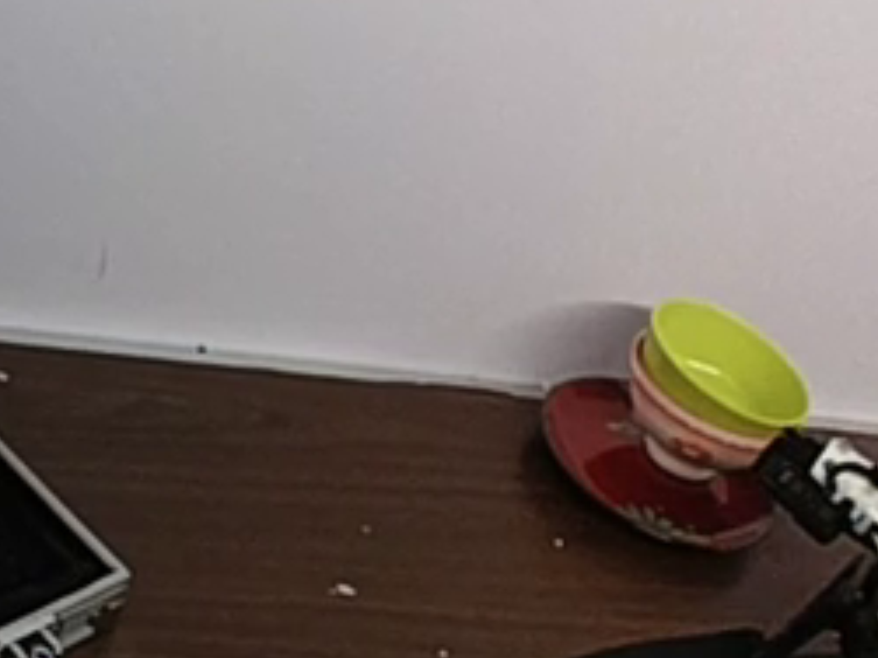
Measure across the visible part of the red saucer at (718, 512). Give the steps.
Real size ≈ 15.0 cm
Edge pixels: (547, 396), (751, 544)
Apparent size = √((751 − 547)² + (544 − 396)²) = 252 px
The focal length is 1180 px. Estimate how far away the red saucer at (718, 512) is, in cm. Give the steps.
Distance from the camera = focal length × real size ÷ apparent size = 1180 × 15.0 ÷ 252 = 70.2 cm
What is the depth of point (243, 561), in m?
0.544
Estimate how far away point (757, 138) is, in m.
0.688
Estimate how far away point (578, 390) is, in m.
0.717
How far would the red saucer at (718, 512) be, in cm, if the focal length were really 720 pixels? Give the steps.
Distance from the camera = focal length × real size ÷ apparent size = 720 × 15.0 ÷ 252 = 42.9 cm
